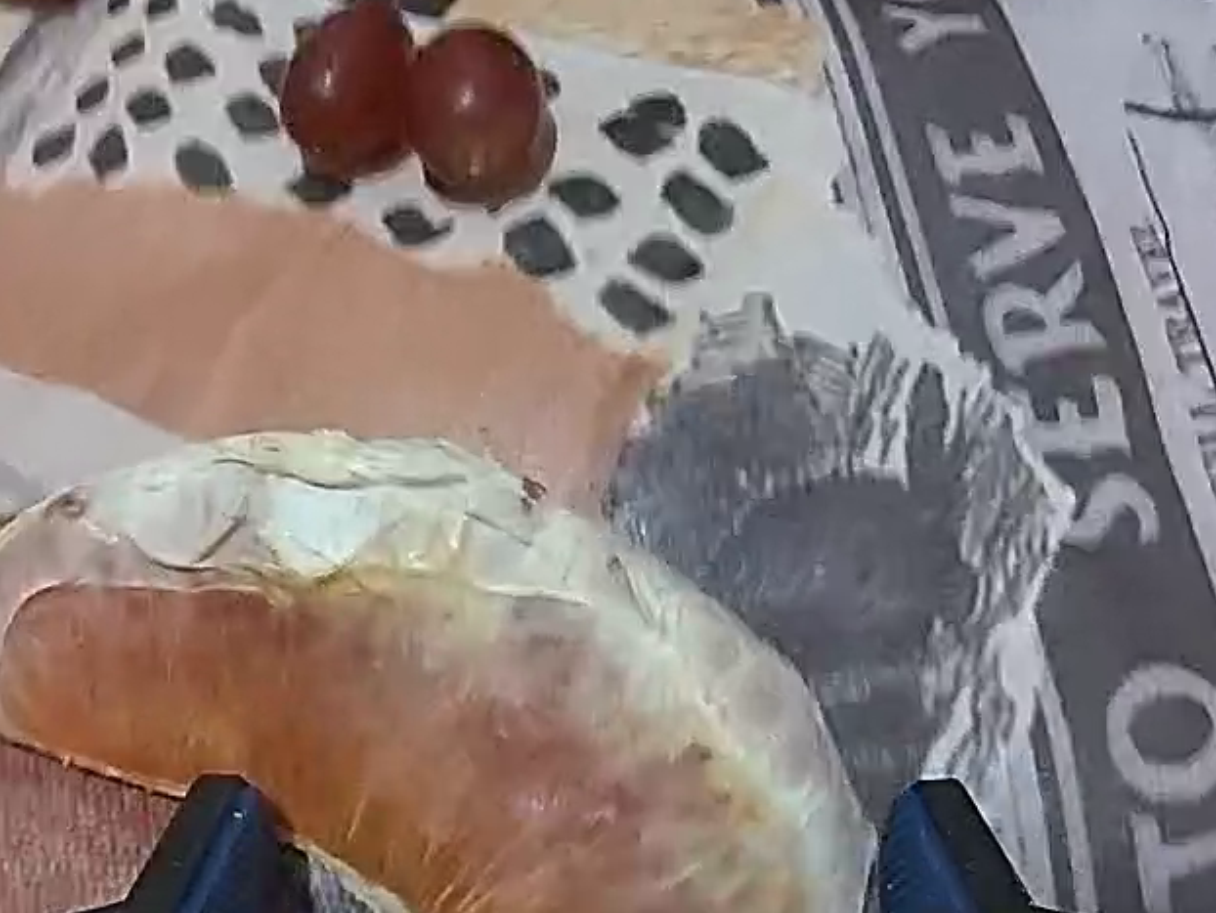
Is this statement false or true: the small red grape-like fruit @ (481, 120) is larger than the peeled citrus segment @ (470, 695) in real life?
false
Held up at the same distance, which would hide a smaller area of the wall behind it, the peeled citrus segment or the small red grape-like fruit @ (481, 120)?
the small red grape-like fruit
